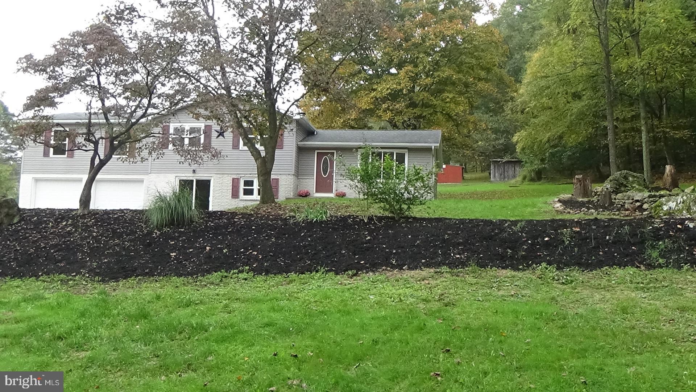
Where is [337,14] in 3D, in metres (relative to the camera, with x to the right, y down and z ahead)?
(-0.26, -4.35, 11.26)

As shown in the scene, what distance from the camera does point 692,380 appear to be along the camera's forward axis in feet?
10.2

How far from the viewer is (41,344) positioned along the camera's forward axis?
4.04m

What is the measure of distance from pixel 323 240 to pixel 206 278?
1995 mm

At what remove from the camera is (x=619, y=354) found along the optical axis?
138 inches

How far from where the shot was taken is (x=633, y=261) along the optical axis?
612 centimetres

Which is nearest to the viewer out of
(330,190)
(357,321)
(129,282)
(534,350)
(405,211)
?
(534,350)

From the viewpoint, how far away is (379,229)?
26.4 feet

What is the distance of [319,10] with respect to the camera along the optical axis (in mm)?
11266

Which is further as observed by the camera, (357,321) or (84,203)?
(84,203)

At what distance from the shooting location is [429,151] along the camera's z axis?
59.6ft

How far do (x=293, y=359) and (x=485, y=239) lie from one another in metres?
4.32

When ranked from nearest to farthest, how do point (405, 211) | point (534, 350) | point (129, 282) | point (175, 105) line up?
1. point (534, 350)
2. point (129, 282)
3. point (405, 211)
4. point (175, 105)

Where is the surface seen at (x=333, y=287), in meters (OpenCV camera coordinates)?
(-0.17, 1.09, 5.59)

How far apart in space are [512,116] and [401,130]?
10979 mm

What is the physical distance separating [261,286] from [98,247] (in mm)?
3579

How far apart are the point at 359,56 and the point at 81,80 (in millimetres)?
11233

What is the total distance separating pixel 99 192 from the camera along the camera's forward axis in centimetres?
1894

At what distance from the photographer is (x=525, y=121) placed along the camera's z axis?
27.6 meters

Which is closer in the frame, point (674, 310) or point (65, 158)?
point (674, 310)

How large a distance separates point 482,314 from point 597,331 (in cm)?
96

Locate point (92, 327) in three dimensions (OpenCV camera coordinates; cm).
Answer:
(-238, 122, 437)

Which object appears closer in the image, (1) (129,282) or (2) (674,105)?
(1) (129,282)
